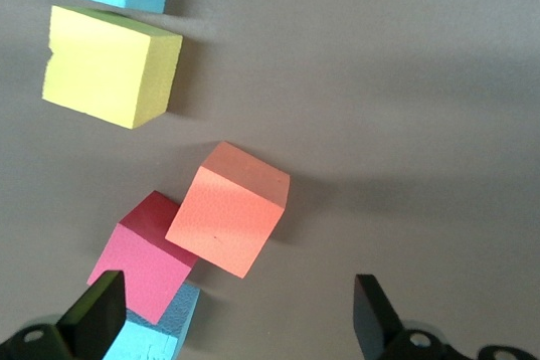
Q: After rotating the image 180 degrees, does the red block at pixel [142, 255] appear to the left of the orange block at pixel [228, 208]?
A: no
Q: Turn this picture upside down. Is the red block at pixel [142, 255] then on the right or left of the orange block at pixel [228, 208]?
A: right
